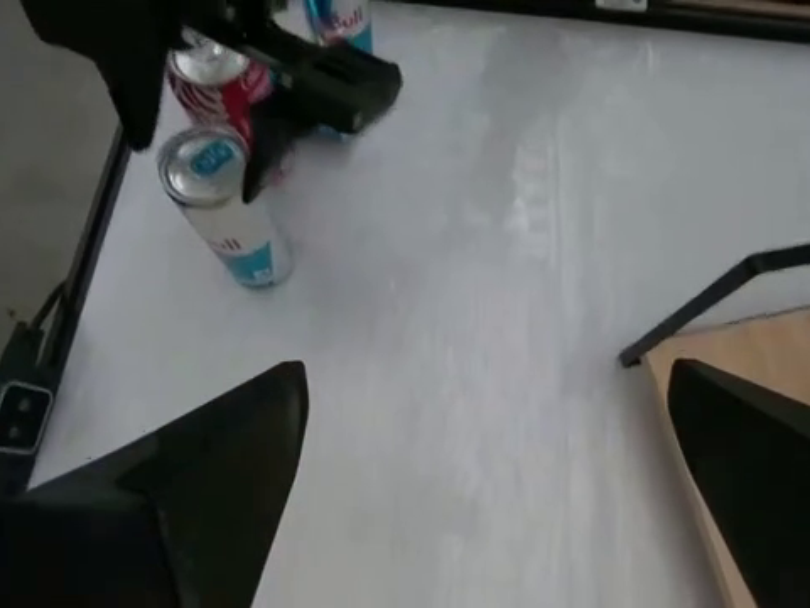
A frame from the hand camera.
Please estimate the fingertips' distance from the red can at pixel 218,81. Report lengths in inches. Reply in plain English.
Distance from the claw tips to the red can at pixel 218,81 is estimated at 12.4 in.
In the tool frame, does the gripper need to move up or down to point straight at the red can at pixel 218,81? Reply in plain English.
In the end effector's frame, pointing straight at the red can at pixel 218,81 requires the gripper to move up.
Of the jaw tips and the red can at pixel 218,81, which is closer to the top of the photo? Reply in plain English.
The red can at pixel 218,81 is closer to the top edge than the jaw tips.
